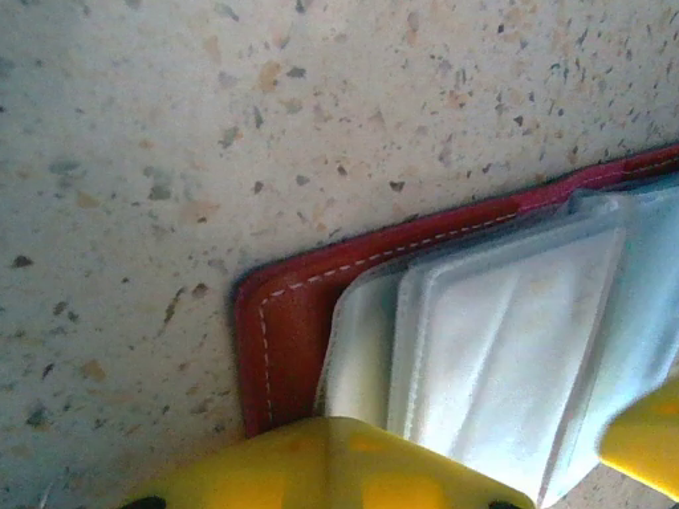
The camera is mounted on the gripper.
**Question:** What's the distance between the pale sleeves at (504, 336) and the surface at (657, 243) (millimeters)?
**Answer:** The distance is about 58 millimeters.

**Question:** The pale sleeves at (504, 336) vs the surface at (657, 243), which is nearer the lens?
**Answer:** The pale sleeves at (504, 336) is closest.

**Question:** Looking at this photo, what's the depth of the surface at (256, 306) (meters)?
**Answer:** Around 0.073 meters.

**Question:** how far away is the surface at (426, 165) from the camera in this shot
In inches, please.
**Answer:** 3.5 inches, roughly.

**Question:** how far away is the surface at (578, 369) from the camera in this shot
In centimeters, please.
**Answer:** 12.3 centimeters from the camera.

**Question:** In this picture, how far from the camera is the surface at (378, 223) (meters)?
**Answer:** The surface at (378, 223) sits about 0.086 meters away.

